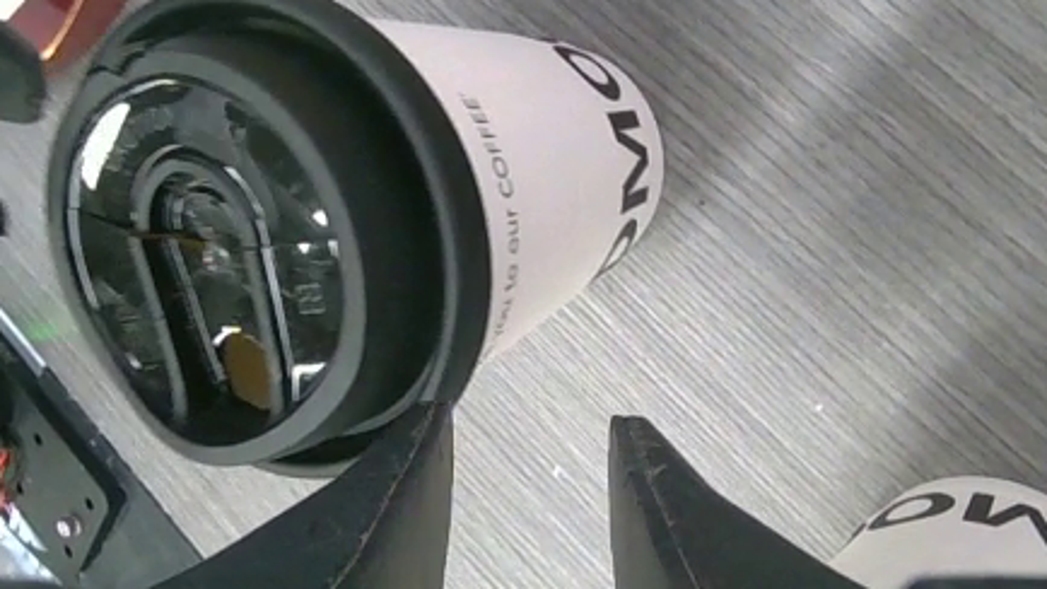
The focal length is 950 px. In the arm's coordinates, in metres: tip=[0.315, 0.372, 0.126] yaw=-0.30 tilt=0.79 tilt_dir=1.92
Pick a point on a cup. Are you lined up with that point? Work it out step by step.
Cup: pixel (317, 203)
Spot straight below the gripper: (755, 296)
Error right in the image ≈ -0.028 m
Error up in the image ≈ 0.036 m
Image right, in the arm's axes = (cos(yaw), sin(yaw)) = (cos(-0.30), sin(-0.30)) = (0.955, -0.296)
Image up, in the arm's axes = (-sin(yaw), cos(yaw)) = (0.296, 0.955)
Move = error right · image right + error up · image up = -0.028 · (0.955, -0.296) + 0.036 · (0.296, 0.955) = (-0.016, 0.043) m
New position = tip + move = (0.315, 0.372) + (-0.016, 0.043) = (0.299, 0.415) m
Length of the move = √((-0.016)² + 0.043²) = 0.046 m
Lined up (within 0.02 m)? 0.046 ≥ 0.02, so no
